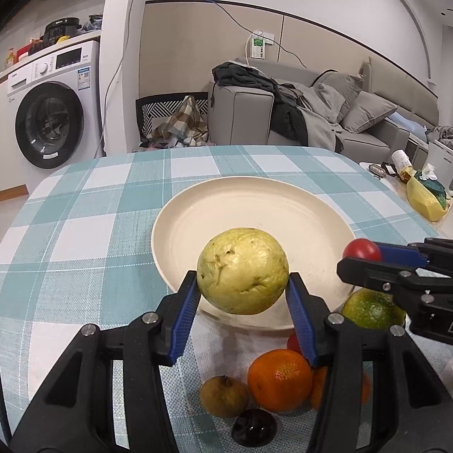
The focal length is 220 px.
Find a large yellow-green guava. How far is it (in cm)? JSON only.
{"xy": [241, 270], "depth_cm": 9.4}
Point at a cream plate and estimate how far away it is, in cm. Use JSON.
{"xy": [314, 237], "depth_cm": 23.1}
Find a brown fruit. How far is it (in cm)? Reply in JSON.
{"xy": [224, 397], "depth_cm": 8.6}
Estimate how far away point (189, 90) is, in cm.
134.7
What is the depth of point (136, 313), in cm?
14.3
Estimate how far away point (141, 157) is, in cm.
36.2
